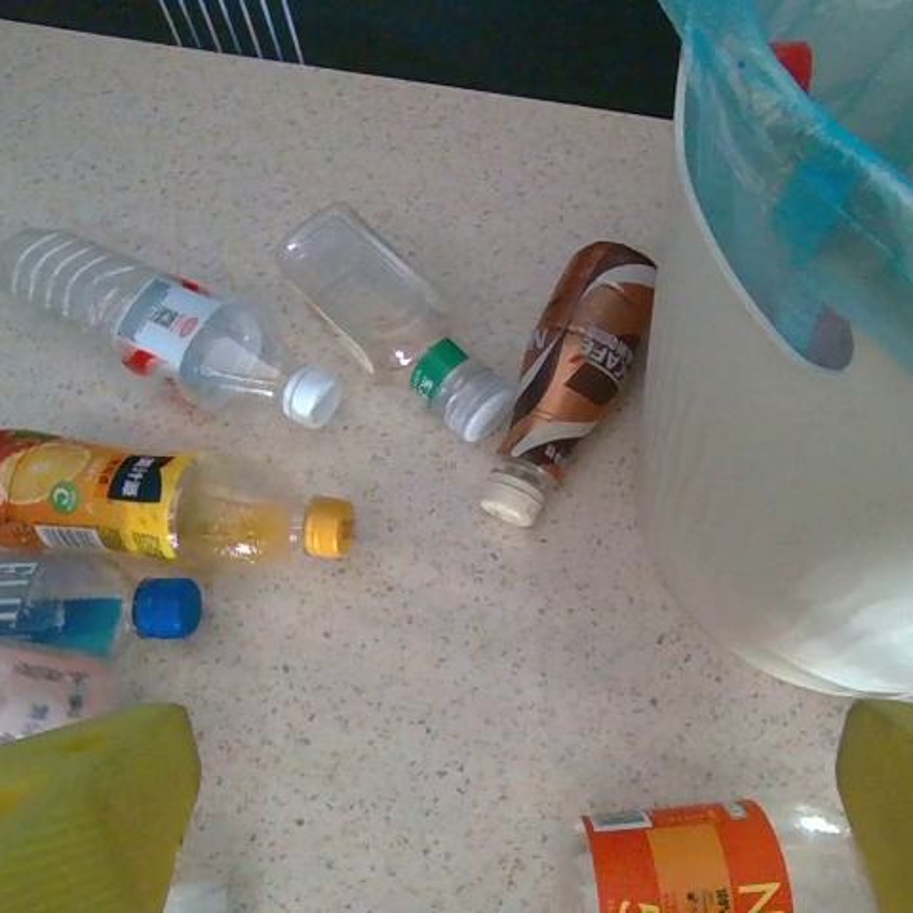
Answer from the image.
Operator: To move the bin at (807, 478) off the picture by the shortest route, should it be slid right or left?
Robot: right
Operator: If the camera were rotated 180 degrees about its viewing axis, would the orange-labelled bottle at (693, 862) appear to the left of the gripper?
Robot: yes
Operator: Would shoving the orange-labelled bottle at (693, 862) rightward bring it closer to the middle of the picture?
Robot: no
